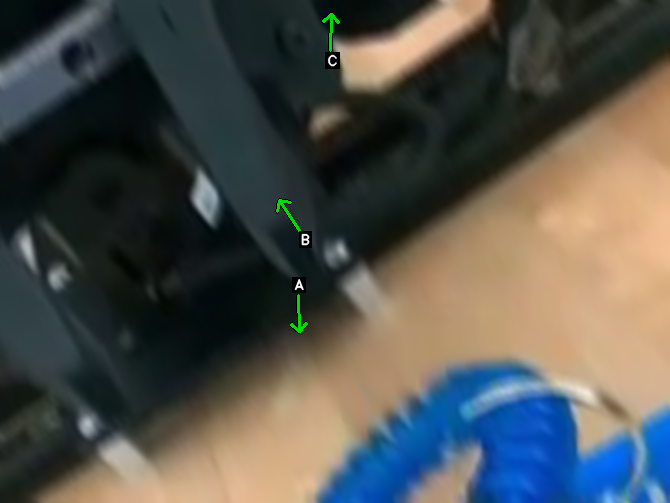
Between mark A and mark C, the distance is 0.20 meters.
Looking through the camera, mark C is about 0.21 meters away.
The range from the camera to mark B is 0.18 meters.
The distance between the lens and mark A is 0.40 meters.
